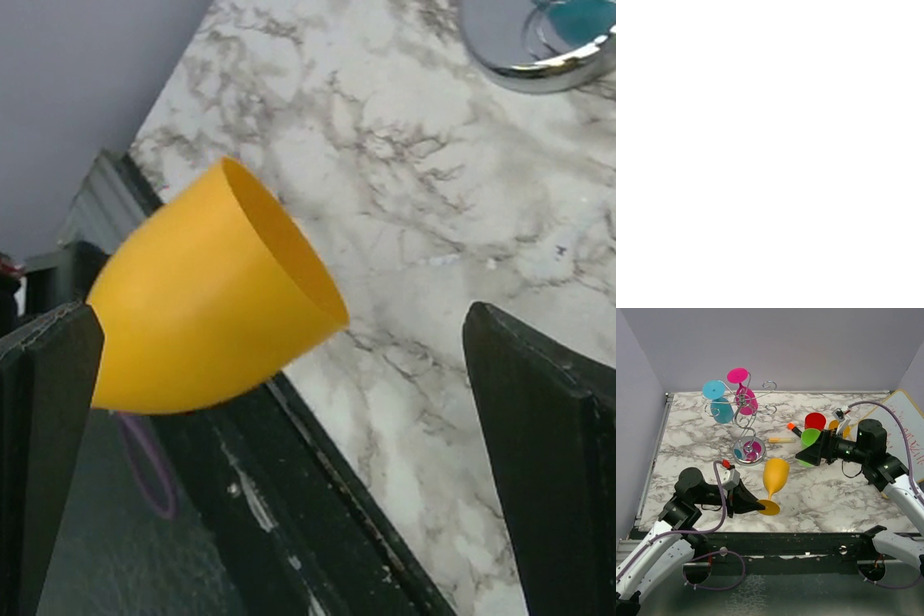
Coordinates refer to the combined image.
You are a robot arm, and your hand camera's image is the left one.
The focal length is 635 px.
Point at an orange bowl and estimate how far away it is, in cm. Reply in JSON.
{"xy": [210, 296], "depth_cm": 21.3}
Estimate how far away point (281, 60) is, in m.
0.621
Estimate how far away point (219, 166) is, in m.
0.236
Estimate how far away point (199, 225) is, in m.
0.218
